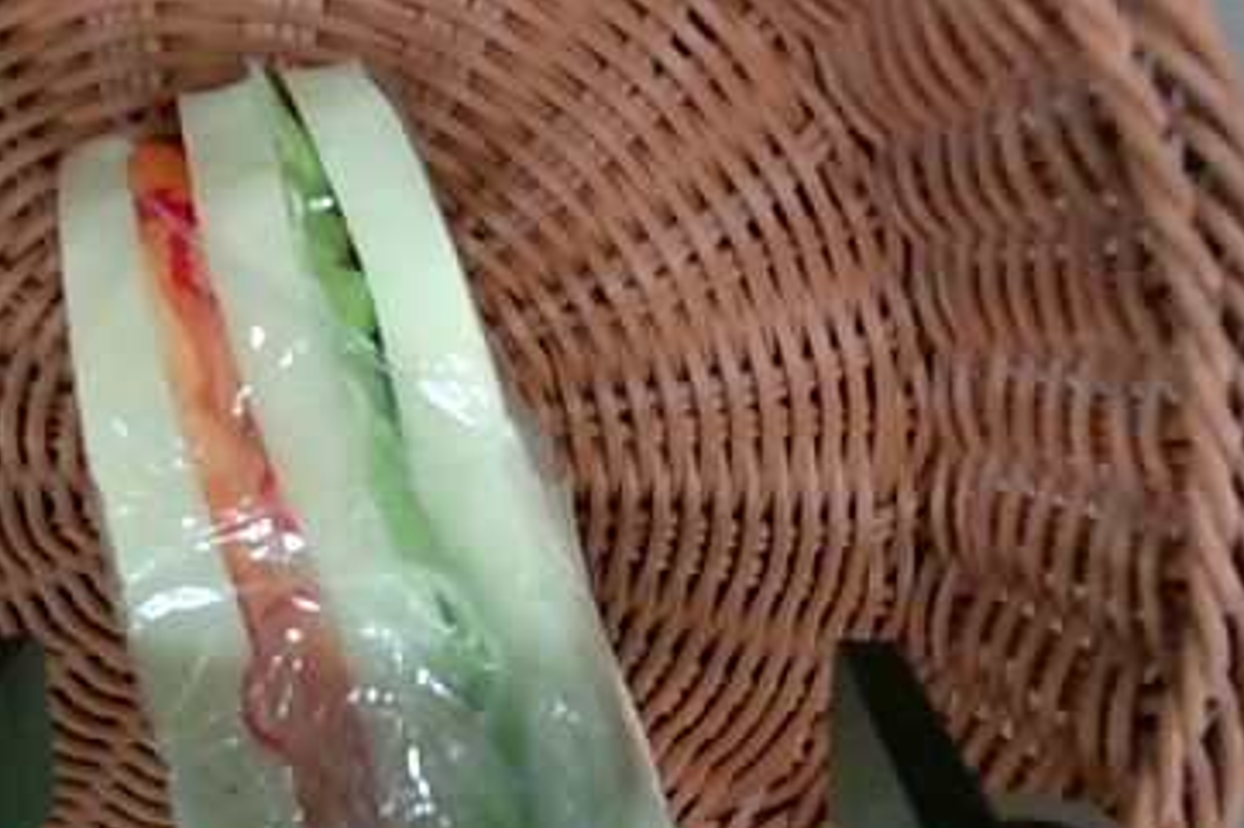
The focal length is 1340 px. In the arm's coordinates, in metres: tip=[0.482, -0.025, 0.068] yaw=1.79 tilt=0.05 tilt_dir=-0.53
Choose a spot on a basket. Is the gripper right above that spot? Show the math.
Basket: pixel (888, 77)
Where the gripper would land: (449, 661)
Gap right in the image: about 0.059 m
Gap up in the image: about 0.068 m
Image right, in the arm's axes = (cos(yaw), sin(yaw)) = (cos(1.79), sin(1.79)) = (-0.217, 0.976)
Image up, in the arm's axes = (-sin(yaw), cos(yaw)) = (-0.976, -0.217)
Move = gap right * image right + gap up * image up = 0.059 * (-0.217, 0.976) + 0.068 * (-0.976, -0.217) = (-0.079, 0.043) m
Target = tip + move = (0.482, -0.025) + (-0.079, 0.043) = (0.403, 0.018) m
Distance to move = sqrt((-0.079)^2 + 0.043^2) = 0.090 m
Lined up (within 0.02 m)? 0.090 >= 0.02, so no
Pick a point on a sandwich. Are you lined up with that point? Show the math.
Sandwich: pixel (341, 596)
Where the gripper would land: (449, 661)
Gap right in the image: about -0.010 m
Gap up in the image: about 0.016 m
Image right, in the arm's axes = (cos(yaw), sin(yaw)) = (cos(1.79), sin(1.79)) = (-0.217, 0.976)
Image up, in the arm's axes = (-sin(yaw), cos(yaw)) = (-0.976, -0.217)
Move = gap right * image right + gap up * image up = -0.010 * (-0.217, 0.976) + 0.016 * (-0.976, -0.217) = (-0.013, -0.013) m
Target = tip + move = (0.482, -0.025) + (-0.013, -0.013) = (0.469, -0.038) m
Distance to move = sqrt((-0.013)^2 + (-0.013)^2) = 0.018 m
Lined up (within 0.02 m)? 0.018 < 0.02, so yes
